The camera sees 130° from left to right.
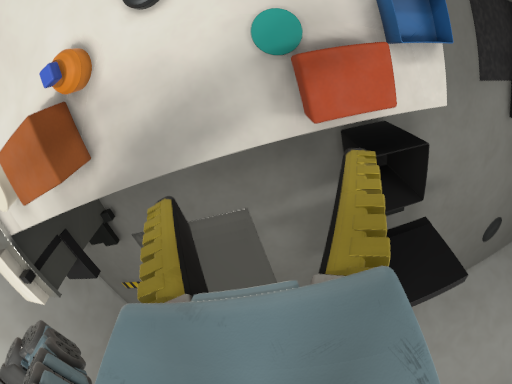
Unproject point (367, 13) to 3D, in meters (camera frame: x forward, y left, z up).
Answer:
(0.322, -0.229, 0.366)

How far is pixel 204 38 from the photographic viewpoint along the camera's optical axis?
0.364 m

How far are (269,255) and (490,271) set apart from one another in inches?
143.79

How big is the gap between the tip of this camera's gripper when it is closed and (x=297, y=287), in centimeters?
9.0

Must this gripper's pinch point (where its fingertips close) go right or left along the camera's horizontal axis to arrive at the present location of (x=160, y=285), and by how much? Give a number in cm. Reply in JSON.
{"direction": "left", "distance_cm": 3.8}

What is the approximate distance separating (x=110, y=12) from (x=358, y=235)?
0.587m

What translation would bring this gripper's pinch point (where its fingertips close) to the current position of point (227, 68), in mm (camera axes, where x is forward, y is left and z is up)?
(258, 58, 244)

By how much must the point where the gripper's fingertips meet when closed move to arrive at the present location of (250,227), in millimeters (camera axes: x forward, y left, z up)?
(1578, 44, -272)

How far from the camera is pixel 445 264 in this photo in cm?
79.2

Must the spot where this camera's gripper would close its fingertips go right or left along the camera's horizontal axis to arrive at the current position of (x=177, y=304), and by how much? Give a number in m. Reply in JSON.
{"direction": "left", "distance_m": 0.023}

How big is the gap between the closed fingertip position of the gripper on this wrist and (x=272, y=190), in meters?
1.415

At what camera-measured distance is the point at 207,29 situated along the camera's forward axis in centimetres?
35.4

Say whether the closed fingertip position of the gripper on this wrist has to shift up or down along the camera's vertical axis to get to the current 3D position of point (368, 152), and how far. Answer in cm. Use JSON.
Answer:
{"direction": "up", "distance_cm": 2.2}

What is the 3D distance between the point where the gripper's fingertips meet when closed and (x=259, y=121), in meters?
0.350

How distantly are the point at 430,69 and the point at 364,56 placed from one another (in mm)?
242

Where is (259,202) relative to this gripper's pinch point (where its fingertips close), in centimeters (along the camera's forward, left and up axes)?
(146.3, -2.3, -7.4)

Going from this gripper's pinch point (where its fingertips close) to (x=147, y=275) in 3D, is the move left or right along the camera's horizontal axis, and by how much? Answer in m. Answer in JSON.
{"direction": "left", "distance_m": 0.047}

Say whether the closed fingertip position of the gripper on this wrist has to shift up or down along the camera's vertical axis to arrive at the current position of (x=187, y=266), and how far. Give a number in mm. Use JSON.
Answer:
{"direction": "down", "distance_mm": 31}

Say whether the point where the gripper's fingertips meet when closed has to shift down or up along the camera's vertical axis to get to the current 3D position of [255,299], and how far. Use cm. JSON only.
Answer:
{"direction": "down", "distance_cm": 2.5}

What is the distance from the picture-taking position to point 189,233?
0.136 m
